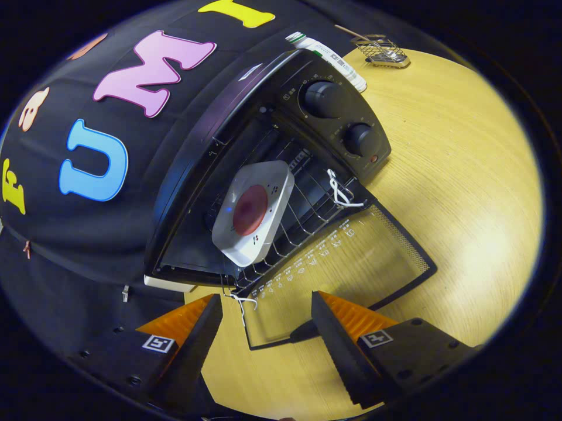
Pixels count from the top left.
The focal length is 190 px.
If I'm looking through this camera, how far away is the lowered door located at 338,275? 21.4 cm.
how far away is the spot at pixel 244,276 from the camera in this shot 26.9 cm.
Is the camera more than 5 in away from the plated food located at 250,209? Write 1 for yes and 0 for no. 1
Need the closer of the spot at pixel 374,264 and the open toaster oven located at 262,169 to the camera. The spot at pixel 374,264.
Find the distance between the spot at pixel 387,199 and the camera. 21.3 cm.
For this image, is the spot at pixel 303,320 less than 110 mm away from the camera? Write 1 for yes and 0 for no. 0
